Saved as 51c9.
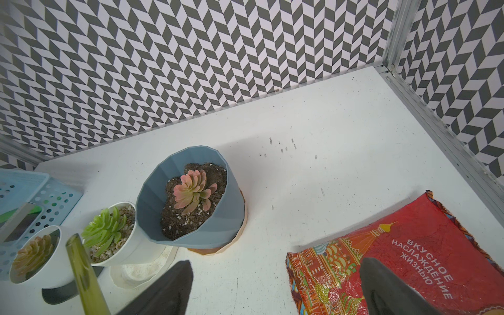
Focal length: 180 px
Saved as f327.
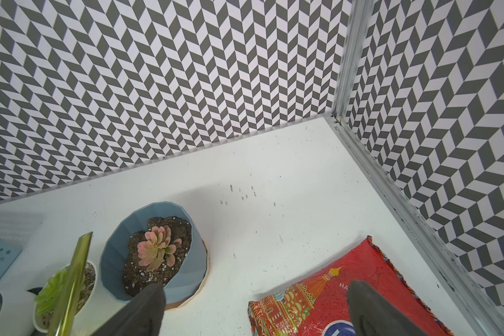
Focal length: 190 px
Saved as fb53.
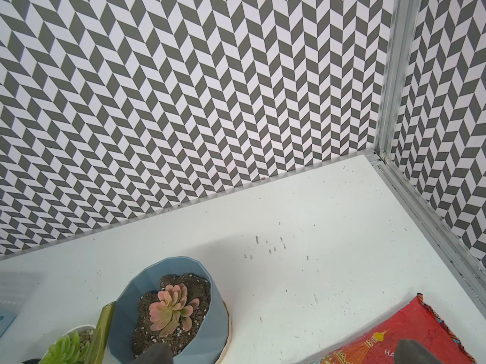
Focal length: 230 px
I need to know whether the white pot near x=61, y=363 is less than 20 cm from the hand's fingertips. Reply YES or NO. NO.
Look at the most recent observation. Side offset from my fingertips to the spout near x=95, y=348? 19.8 cm to the left.
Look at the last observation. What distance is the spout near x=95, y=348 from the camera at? 26.8 cm.
